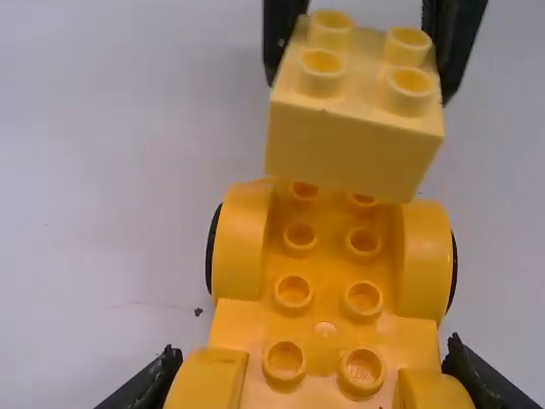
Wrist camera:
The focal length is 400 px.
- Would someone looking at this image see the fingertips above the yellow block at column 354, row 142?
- no
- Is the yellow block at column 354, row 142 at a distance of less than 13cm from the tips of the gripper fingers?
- yes
